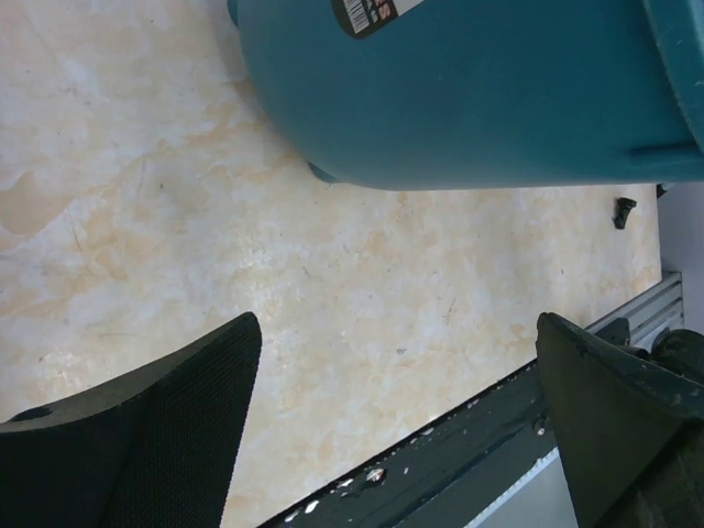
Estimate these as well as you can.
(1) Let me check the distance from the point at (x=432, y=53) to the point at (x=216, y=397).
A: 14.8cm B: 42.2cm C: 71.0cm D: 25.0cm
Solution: A
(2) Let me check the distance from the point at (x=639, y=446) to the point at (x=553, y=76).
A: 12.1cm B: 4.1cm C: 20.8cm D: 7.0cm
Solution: A
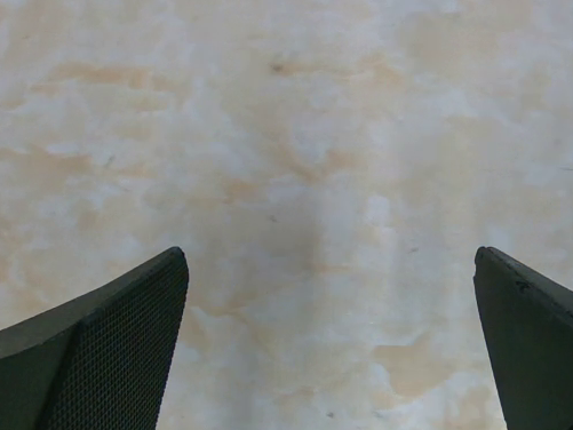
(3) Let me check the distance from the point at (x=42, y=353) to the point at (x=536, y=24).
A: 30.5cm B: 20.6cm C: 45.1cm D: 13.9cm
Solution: A
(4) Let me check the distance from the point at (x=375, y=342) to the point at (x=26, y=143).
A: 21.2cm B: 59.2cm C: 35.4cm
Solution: A
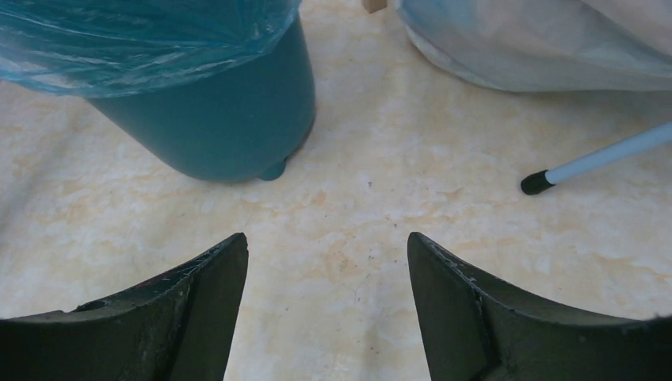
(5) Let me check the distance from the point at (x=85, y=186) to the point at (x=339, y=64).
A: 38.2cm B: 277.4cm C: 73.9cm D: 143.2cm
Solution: A
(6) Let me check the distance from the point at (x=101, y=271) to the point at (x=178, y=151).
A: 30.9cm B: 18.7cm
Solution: B
